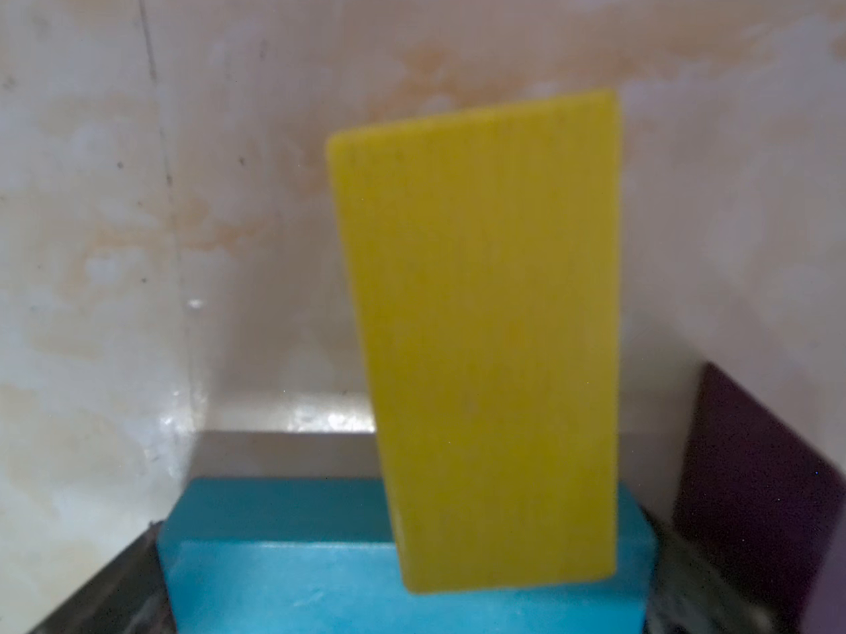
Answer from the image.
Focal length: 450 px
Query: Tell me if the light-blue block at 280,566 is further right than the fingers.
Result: no
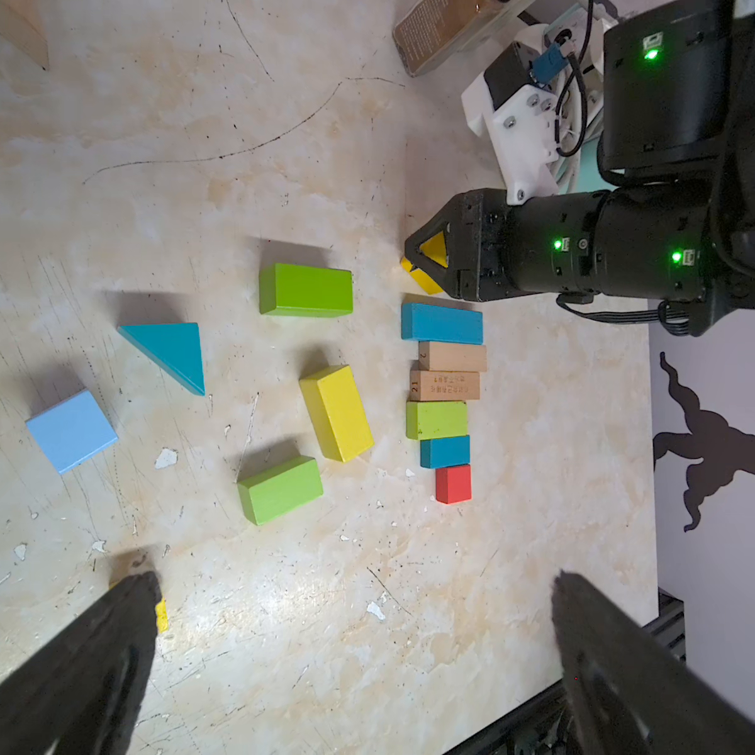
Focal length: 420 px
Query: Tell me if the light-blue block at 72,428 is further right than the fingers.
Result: no
